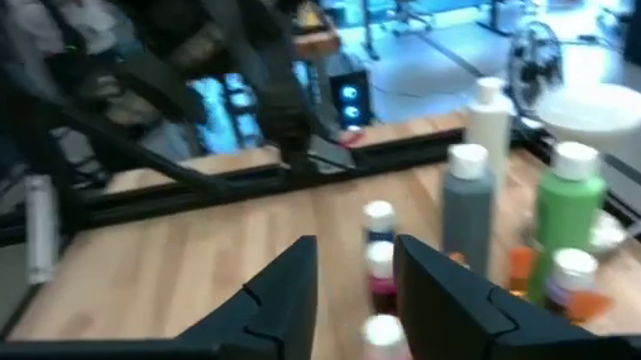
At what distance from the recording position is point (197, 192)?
0.648m

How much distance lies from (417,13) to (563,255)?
4.589 m

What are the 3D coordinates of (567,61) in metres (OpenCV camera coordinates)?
(1.916, -0.923, 3.160)

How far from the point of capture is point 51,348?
0.034 meters

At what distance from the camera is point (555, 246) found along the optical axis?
355 millimetres

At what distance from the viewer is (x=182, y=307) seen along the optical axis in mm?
474

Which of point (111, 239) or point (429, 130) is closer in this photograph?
point (111, 239)

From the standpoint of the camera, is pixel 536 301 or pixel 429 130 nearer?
pixel 536 301

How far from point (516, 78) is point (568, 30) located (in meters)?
1.940

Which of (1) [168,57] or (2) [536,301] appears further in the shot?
(2) [536,301]

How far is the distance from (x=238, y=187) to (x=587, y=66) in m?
3.302

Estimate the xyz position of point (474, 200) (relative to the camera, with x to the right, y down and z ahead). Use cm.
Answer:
(13.3, 1.7, 35.3)

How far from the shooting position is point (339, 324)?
1.377ft

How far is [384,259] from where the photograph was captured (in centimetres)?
35.1

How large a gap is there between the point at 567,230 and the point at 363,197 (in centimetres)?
30.2

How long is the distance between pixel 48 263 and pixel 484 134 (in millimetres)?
605

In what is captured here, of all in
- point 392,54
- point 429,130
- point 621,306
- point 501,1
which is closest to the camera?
point 621,306

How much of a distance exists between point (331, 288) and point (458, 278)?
398 mm

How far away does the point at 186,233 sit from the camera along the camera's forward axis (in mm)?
600

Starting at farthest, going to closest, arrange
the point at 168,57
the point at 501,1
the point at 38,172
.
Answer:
the point at 501,1 → the point at 38,172 → the point at 168,57

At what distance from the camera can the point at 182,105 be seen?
28.1 cm

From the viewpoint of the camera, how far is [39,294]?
1.743 ft

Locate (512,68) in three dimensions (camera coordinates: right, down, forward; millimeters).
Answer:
(1052, -608, 2235)
